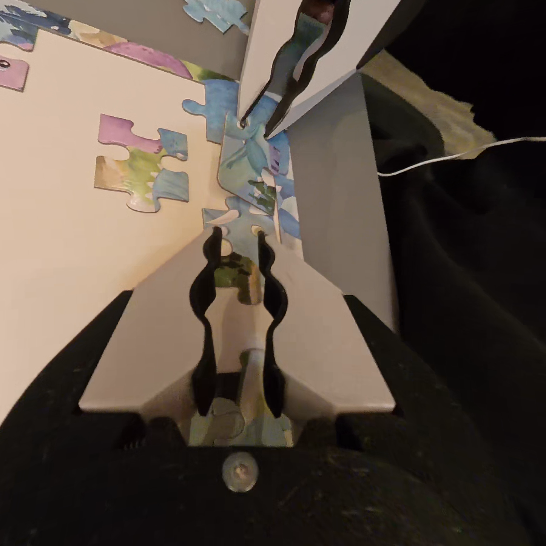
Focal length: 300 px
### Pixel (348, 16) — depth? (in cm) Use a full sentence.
Pixel (348, 16) lies at roughly 16 cm from the camera.

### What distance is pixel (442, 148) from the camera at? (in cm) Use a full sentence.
In this image, the depth of pixel (442, 148) is roughly 46 cm.

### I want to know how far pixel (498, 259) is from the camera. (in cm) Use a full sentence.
The distance from the camera to pixel (498, 259) is 20 cm.

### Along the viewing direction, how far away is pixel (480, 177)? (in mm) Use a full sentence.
The depth of pixel (480, 177) is 236 mm.

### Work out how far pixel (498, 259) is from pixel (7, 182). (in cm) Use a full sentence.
The distance from pixel (498, 259) to pixel (7, 182) is 27 cm.

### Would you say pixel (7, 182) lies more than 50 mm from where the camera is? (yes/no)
yes

